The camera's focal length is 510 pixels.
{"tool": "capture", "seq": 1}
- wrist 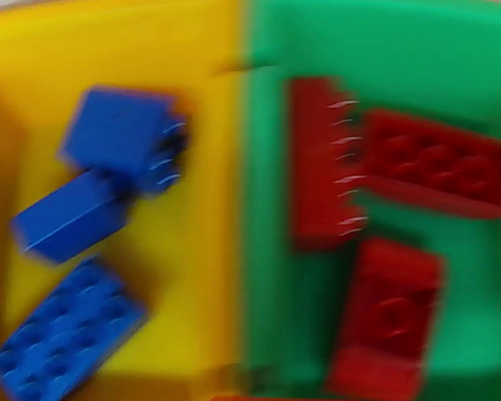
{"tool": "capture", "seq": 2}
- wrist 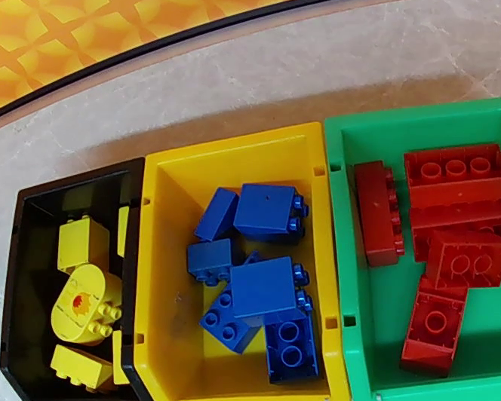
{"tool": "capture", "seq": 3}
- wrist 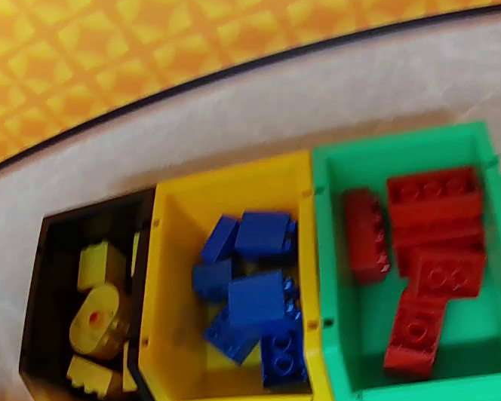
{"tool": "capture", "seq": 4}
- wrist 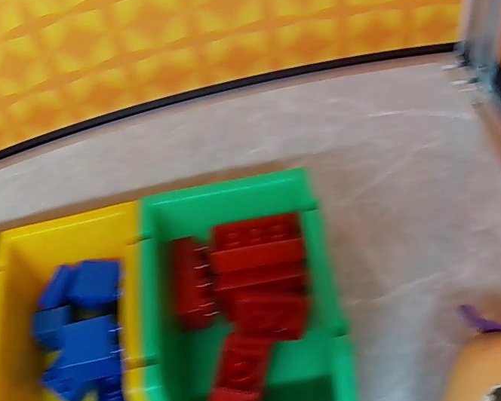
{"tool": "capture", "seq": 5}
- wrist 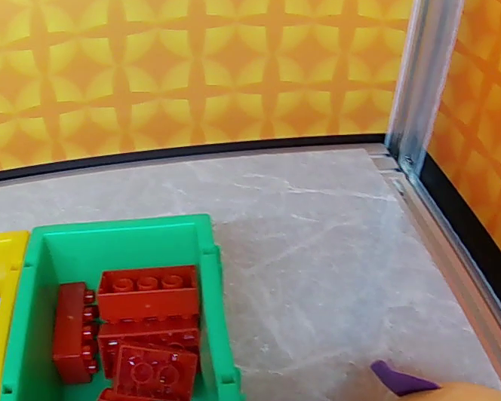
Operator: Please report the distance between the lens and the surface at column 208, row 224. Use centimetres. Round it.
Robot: 32
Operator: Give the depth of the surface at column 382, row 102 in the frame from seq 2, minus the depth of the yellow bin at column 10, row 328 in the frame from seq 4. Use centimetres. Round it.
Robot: 5
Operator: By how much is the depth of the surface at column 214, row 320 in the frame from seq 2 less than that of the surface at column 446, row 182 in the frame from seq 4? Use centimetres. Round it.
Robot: 9
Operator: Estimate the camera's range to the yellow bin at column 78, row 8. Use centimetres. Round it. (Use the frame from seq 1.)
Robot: 16
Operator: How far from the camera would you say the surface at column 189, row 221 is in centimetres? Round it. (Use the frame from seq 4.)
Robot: 37
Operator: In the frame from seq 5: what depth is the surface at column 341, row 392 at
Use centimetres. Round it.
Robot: 31
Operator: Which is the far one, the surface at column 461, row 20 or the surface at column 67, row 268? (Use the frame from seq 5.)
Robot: surface at column 461, row 20
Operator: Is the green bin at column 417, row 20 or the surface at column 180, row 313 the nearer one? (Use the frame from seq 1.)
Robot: green bin at column 417, row 20
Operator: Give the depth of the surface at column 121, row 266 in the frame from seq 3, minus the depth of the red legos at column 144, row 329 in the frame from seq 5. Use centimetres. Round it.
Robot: 14
